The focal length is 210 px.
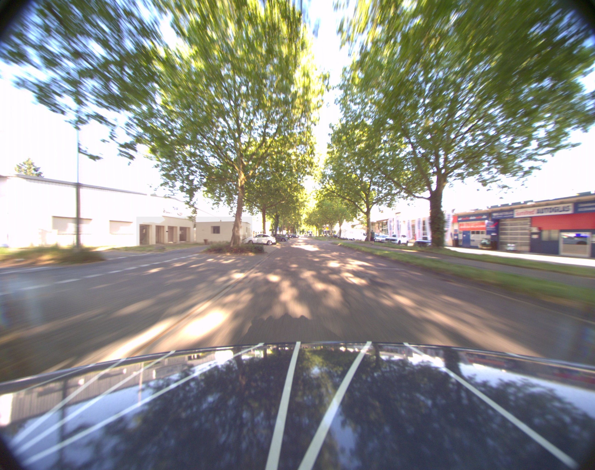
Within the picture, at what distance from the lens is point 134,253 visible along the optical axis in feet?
45.3

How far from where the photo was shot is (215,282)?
7414mm

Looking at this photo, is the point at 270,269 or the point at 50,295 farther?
the point at 270,269

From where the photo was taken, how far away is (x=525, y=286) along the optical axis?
6.51 metres

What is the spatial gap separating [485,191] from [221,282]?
66.2 ft

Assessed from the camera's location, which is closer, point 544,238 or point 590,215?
point 590,215

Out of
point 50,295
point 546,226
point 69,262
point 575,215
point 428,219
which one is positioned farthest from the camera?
point 546,226

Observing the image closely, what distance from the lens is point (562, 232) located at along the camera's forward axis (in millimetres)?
19529

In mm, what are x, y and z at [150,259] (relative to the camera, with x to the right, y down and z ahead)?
(-8344, 1241, 11748)

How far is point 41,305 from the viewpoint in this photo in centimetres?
460

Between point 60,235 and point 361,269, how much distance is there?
21923 millimetres

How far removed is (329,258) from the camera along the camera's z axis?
16761 millimetres

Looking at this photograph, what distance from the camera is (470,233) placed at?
3015 centimetres

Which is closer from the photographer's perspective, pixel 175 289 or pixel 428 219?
pixel 175 289

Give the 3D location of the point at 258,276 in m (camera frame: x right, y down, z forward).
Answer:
(-1.63, 1.60, 8.51)

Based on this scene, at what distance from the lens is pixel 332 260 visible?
15.5m

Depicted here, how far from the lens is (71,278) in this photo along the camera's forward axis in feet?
22.5

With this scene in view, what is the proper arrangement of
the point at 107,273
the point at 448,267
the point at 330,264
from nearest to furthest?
the point at 107,273
the point at 448,267
the point at 330,264

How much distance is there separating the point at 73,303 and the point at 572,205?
33.2 meters

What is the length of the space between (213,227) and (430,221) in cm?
3985

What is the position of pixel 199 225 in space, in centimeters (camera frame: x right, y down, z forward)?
(-1792, -221, 3772)

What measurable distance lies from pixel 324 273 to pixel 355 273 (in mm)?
1508

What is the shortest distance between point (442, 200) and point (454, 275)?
8684mm
